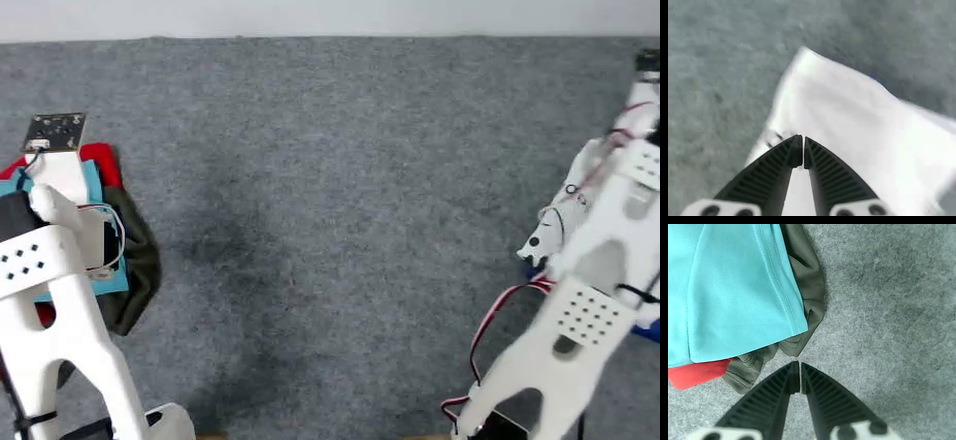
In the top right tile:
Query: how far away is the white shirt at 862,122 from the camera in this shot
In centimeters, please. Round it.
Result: 18 cm
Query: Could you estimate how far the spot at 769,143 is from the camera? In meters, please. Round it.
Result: 0.18 m
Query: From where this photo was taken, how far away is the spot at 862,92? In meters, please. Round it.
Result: 0.18 m
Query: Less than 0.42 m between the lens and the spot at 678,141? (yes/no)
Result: yes
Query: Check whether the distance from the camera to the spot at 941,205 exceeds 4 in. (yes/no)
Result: yes
